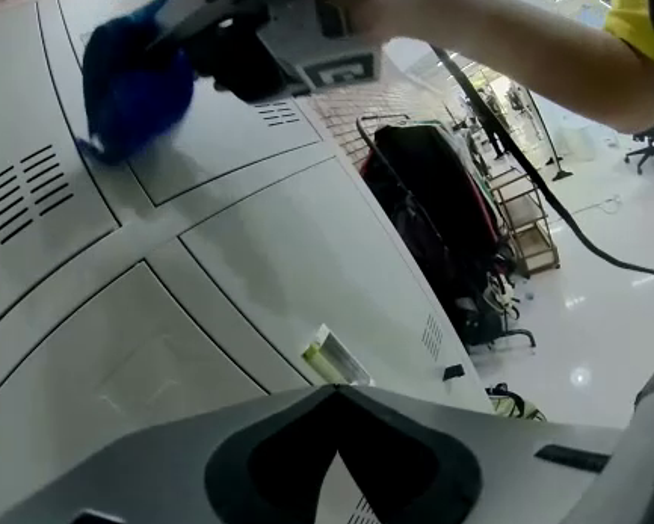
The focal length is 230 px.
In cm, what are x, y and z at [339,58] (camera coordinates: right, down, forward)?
(0.5, -11.8, 10.6)

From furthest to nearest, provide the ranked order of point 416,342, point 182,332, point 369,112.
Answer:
point 369,112, point 416,342, point 182,332

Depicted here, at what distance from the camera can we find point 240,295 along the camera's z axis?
0.18 metres

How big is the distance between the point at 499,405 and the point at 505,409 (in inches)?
1.62

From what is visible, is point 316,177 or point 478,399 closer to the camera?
point 316,177

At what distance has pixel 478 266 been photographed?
1.00 metres

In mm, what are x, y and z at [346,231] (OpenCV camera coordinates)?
(26, -40, 297)

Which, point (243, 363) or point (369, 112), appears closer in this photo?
point (243, 363)

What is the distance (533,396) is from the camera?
31.45 inches

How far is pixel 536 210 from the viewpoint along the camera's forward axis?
122.9 centimetres

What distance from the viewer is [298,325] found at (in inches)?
8.29

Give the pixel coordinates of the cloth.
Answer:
[135,86]

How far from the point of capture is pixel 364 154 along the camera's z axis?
1.33m

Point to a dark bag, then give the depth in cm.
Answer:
(438, 215), 102.4 cm

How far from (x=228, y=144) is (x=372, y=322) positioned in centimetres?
26.5

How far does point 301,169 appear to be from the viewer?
10.89 inches

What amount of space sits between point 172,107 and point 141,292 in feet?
0.43

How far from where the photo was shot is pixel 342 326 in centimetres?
24.5

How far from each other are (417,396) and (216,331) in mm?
295
